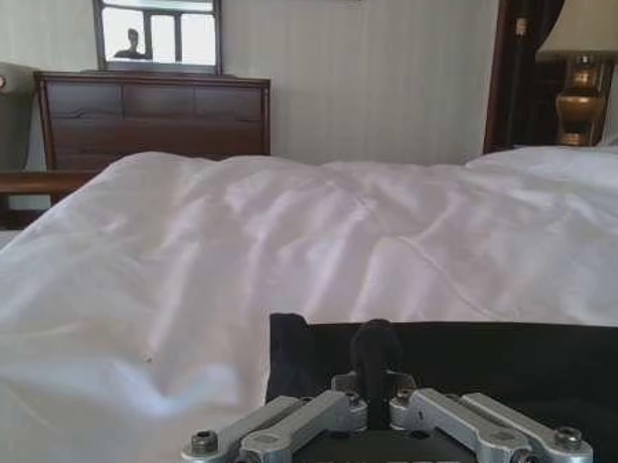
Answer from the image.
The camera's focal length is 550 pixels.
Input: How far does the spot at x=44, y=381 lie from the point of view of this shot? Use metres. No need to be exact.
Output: Looks like 0.32 metres.
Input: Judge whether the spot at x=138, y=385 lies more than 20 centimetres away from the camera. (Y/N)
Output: Y
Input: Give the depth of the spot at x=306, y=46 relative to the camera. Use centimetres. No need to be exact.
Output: About 347 centimetres from the camera.
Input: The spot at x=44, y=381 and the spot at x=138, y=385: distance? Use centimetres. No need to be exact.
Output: Looks like 5 centimetres.
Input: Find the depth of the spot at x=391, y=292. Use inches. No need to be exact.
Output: Looks like 21 inches.
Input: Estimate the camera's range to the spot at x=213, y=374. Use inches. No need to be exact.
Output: Maybe 15 inches.
